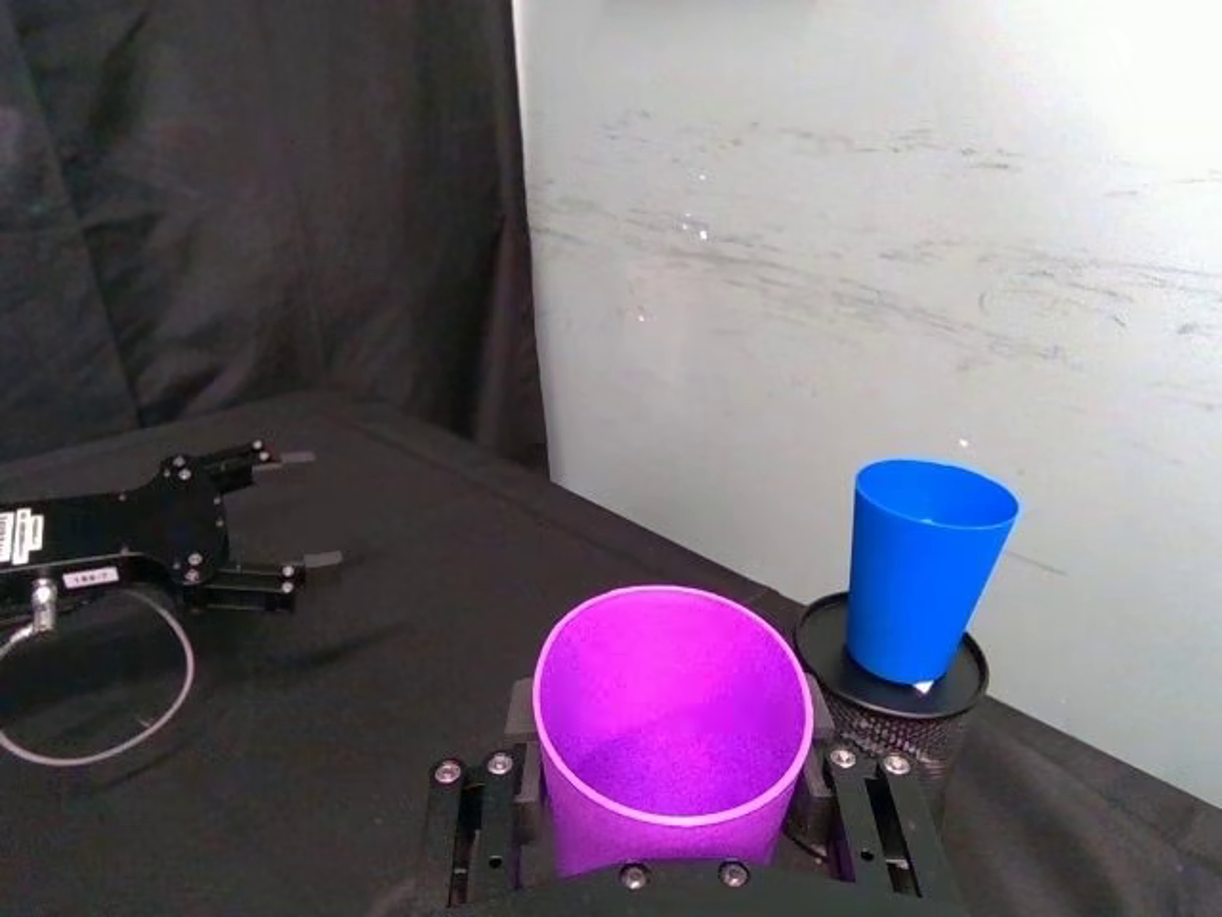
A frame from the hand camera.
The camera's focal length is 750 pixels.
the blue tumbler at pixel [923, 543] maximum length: 9.3 centimetres
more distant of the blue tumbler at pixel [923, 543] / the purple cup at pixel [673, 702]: the blue tumbler
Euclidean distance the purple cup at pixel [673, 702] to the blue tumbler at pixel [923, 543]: 15.6 centimetres
